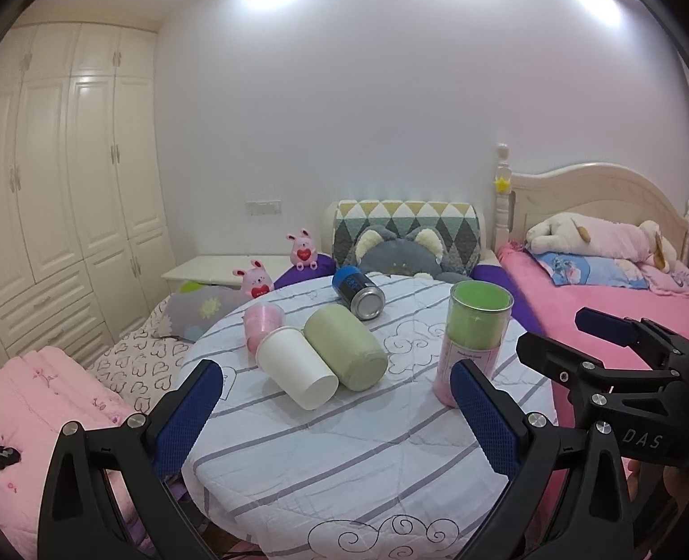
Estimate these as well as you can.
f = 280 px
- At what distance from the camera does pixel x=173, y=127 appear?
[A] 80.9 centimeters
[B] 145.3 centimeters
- [B] 145.3 centimeters
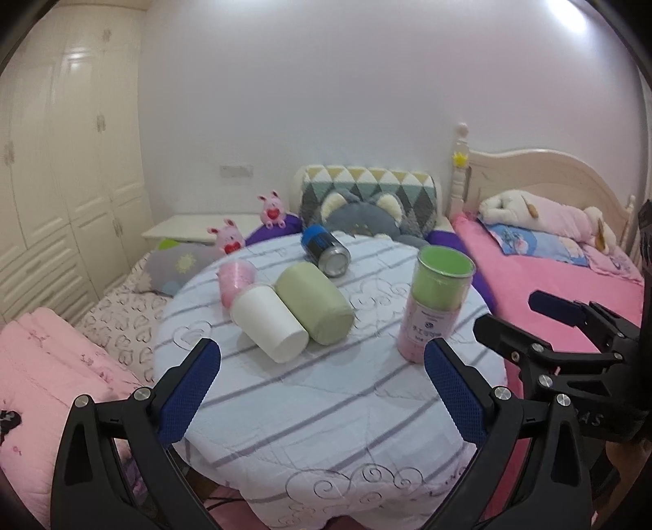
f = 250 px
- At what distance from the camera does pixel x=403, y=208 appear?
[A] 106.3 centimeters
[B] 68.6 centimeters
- [A] 106.3 centimeters
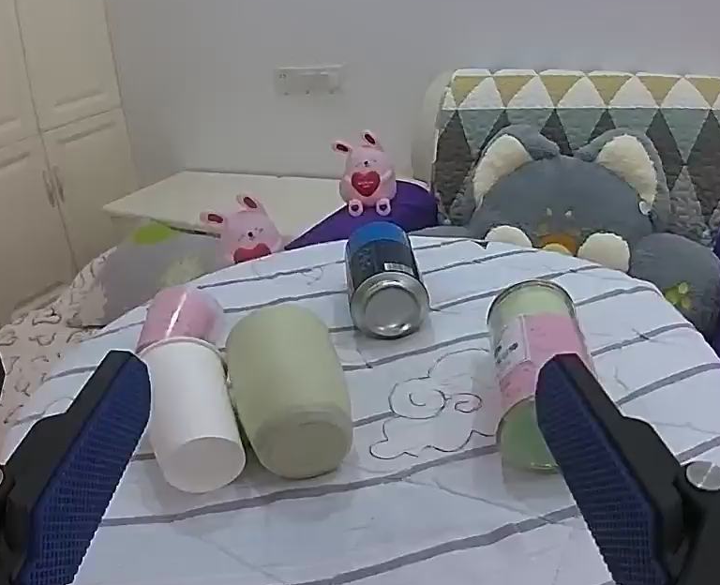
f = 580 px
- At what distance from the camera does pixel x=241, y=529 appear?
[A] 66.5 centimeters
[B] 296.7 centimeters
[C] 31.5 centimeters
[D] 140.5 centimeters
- [C] 31.5 centimeters
